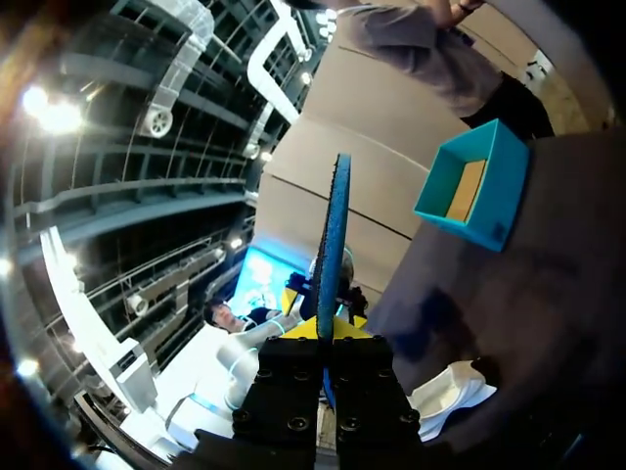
**Question:** distance from camera to the spot at [200, 210]? Reply in plain English.
**Answer:** In this image, the depth of the spot at [200, 210] is roughly 4.74 m.

**Question:** Distance between the spot at [191, 234] and the spot at [160, 221] please
Reply in plain English.
**Answer:** The vector from the spot at [191, 234] to the spot at [160, 221] has a length of 1.27 m.

**Question:** From this vantage point, how far off is the spot at [367, 155]? Reply in plain English.
**Answer:** The distance between the lens and the spot at [367, 155] is 1.72 m.

